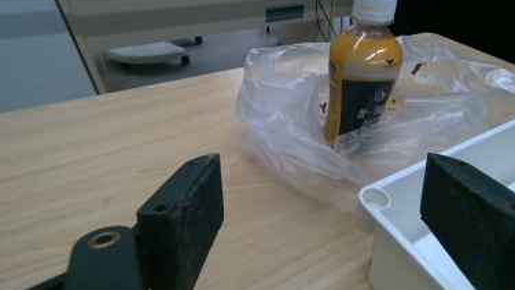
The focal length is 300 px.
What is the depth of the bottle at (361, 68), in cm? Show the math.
Actual size ≈ 5.2 cm
Edges: (330, 66), (398, 71)
Apparent size = √((398 - 330)² + (71 - 66)²) = 68 px
Distance = focal length × actual size / apparent size = 300 × 5.2 / 68 = 22.9 cm
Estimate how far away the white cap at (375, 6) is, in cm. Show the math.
Actual size ≈ 2.9 cm
Edges: (353, 6), (396, 6)
Apparent size = 396 - 353 = 43 px
Distance = focal length × actual size / apparent size = 300 × 2.9 / 43 = 20.2 cm
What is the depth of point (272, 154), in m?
0.259
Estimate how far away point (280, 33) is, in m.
2.087
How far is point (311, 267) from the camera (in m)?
0.228
